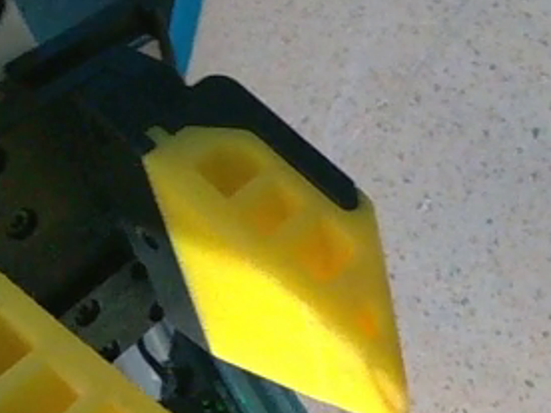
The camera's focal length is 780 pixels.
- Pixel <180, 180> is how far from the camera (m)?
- 0.14 m
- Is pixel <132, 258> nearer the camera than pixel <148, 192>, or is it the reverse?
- pixel <148, 192>
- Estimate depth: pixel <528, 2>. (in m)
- 0.29 m
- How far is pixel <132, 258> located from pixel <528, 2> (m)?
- 0.19 m
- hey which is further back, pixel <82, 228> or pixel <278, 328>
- pixel <82, 228>
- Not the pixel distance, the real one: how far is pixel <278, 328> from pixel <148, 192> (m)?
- 0.03 m
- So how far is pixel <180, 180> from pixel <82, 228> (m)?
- 0.04 m
